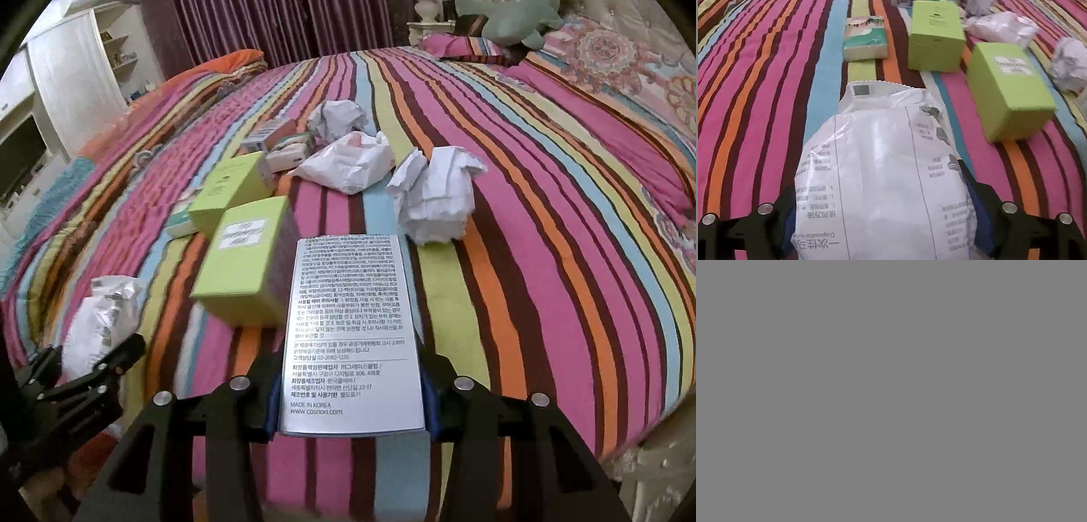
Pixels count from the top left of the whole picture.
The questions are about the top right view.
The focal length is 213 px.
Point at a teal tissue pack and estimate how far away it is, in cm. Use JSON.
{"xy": [867, 38], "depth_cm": 22.5}
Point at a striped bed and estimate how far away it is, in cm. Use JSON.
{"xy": [748, 62], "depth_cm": 24.0}
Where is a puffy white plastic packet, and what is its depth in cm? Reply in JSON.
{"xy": [887, 200], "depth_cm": 7.9}
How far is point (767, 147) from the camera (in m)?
0.163
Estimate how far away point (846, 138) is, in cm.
9.3
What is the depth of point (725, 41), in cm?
29.0
